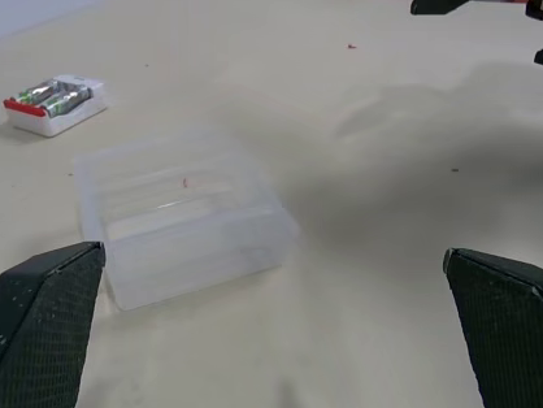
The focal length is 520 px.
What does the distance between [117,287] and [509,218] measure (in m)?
0.224

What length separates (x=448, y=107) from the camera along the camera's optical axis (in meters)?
0.445

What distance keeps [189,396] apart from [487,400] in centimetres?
15.1

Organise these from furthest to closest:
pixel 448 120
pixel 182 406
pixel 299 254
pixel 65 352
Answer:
pixel 448 120
pixel 299 254
pixel 182 406
pixel 65 352

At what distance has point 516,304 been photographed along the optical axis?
0.263 ft

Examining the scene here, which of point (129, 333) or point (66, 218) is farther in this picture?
point (66, 218)

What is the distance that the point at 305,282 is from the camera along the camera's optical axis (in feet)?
0.879

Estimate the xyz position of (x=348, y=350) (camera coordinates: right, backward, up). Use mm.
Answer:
(34, -229, -66)

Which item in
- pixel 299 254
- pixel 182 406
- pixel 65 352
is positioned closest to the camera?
pixel 65 352

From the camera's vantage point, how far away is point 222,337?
23.9cm

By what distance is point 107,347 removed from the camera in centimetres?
23.5

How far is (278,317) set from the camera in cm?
24.8

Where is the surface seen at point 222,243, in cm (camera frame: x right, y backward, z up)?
(-2.8, -28.9, -2.3)

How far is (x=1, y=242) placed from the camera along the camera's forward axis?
0.315 meters

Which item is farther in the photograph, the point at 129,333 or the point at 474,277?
the point at 129,333

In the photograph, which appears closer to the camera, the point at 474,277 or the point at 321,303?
the point at 474,277

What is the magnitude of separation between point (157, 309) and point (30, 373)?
0.195 m

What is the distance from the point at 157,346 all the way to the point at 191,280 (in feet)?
0.151

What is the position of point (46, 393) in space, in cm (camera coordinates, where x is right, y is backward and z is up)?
(-3.2, -6.9, -2.7)

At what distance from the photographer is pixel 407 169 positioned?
359 mm

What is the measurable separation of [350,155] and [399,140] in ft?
0.146

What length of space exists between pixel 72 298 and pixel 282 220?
218 millimetres

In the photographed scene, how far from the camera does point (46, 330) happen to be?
7.0cm
